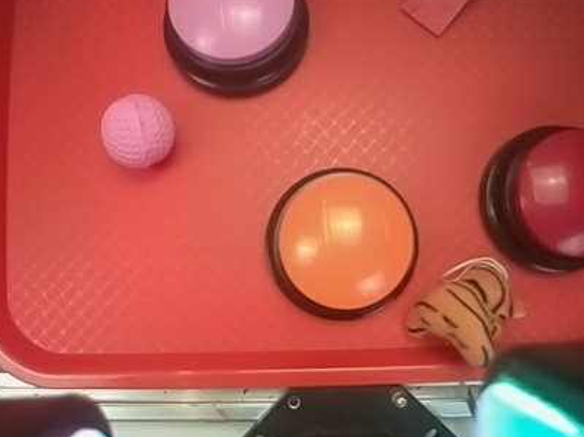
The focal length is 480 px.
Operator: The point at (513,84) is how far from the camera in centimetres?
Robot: 30.5 centimetres
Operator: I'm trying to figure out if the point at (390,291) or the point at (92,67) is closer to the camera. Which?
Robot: The point at (390,291)
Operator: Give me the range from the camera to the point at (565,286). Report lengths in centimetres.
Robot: 29.1 centimetres
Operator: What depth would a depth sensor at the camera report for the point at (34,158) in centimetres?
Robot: 30.0 centimetres
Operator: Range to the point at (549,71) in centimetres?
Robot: 30.7 centimetres
